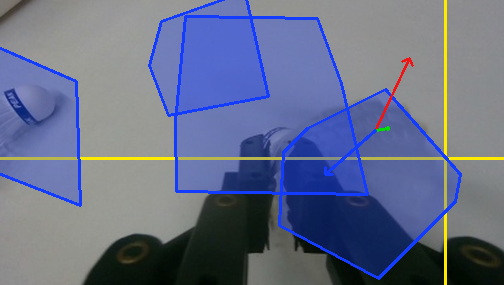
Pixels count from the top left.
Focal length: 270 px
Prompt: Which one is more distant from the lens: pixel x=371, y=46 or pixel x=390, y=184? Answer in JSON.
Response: {"estimate": "pixel x=371, y=46"}

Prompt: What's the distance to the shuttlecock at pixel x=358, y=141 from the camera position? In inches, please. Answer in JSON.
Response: {"estimate_in": 6.0}

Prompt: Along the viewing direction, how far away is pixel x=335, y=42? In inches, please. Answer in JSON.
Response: {"estimate_in": 7.5}

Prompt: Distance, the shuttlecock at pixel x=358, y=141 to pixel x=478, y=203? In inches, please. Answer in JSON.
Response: {"estimate_in": 2.5}

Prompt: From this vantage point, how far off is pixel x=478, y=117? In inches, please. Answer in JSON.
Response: {"estimate_in": 6.0}

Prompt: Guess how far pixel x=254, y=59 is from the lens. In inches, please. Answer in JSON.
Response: {"estimate_in": 7.6}

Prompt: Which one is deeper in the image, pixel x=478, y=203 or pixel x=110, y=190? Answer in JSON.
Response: {"estimate": "pixel x=110, y=190"}

